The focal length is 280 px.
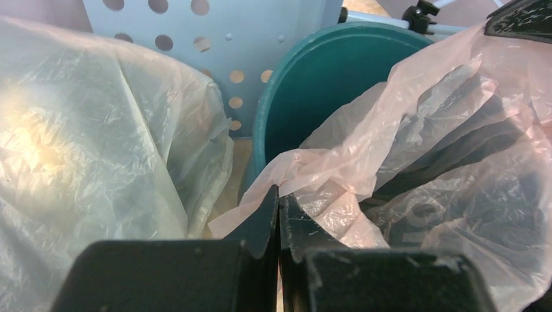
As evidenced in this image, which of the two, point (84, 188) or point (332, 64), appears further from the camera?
point (332, 64)

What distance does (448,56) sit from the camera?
207mm

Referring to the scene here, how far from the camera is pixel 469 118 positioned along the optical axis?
240mm

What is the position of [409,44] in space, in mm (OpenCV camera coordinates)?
(119, -104, 259)

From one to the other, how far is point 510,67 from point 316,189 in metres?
0.202

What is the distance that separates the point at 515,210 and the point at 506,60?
12.0 centimetres

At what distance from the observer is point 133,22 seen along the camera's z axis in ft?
0.994

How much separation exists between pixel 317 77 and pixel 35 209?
237 mm

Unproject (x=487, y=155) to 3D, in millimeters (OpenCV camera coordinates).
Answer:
(182, 0, 245)

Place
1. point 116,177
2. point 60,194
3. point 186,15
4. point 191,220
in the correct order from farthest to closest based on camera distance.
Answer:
point 186,15, point 191,220, point 116,177, point 60,194

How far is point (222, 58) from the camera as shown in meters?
0.354

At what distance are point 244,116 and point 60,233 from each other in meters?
0.287

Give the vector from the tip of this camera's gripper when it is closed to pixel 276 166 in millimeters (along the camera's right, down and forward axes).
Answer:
(-2, -14, 2)

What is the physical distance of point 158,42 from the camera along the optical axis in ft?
1.062

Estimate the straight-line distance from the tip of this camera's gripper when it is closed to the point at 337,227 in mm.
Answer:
38

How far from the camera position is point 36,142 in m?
0.179

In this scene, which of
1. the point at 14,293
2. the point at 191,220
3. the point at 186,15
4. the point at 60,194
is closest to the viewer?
the point at 14,293

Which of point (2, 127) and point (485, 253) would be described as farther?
point (485, 253)

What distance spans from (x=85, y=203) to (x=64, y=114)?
6.3cm

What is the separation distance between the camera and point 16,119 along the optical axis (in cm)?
17.6

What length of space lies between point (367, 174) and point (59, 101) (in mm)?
211

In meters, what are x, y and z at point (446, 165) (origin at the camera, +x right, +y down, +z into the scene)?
(0.158, 0.009, 0.267)

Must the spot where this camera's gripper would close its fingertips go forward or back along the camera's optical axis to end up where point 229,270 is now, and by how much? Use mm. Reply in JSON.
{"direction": "back", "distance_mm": 118}

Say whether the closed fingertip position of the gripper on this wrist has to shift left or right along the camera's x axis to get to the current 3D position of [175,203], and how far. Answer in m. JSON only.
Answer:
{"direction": "left", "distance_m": 0.088}

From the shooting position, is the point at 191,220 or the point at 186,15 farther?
the point at 186,15

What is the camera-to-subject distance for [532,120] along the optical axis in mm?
228

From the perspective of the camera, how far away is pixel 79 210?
0.630 ft
